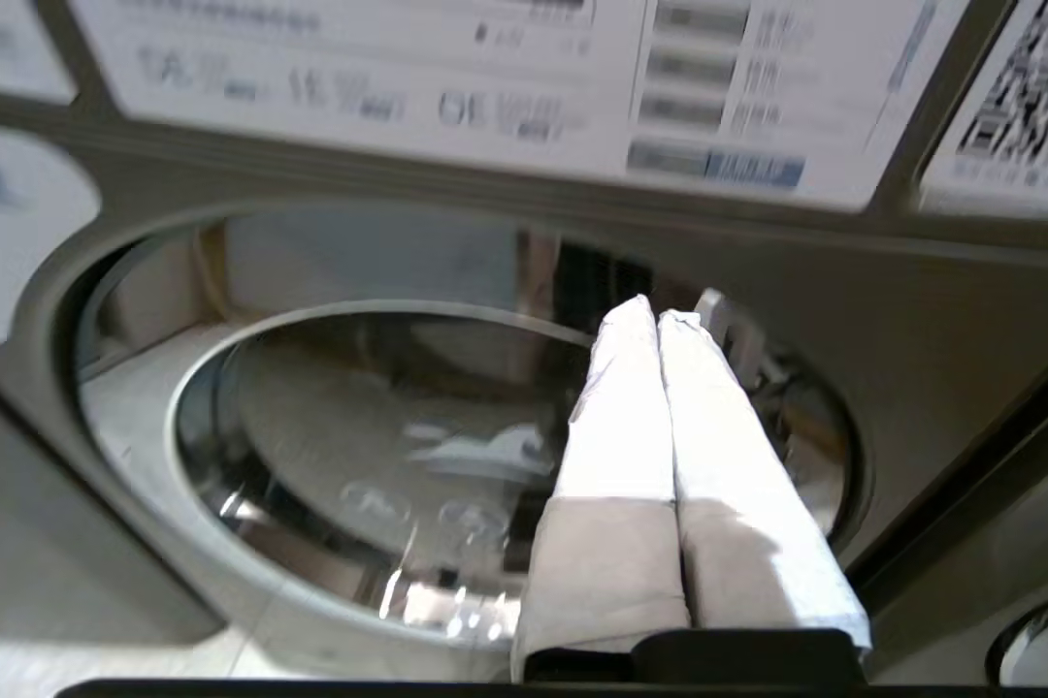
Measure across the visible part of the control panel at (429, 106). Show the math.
Physical span ≈ 30.0 cm
Edges: (118, 106), (912, 106)
Apparent span = 912 - 118 = 794 px
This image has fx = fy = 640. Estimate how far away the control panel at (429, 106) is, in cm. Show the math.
Distance = focal length · physical span / apparent span = 640 · 30.0 / 794 = 24.2 cm
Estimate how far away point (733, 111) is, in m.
0.232
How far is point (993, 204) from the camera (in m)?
0.261
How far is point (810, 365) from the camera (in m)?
0.351
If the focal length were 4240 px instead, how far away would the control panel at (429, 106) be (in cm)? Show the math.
Distance = focal length · physical span / apparent span = 4240 · 30.0 / 794 = 160.2 cm
